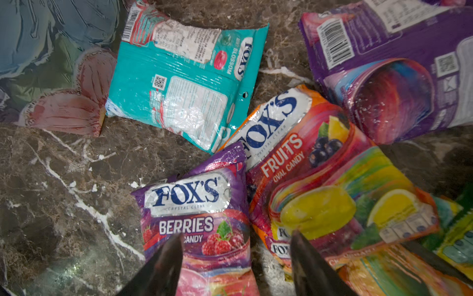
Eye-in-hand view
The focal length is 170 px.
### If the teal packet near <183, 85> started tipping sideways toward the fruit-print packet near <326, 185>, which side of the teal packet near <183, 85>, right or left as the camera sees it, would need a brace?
right

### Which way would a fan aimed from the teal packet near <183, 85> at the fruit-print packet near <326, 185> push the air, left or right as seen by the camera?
right

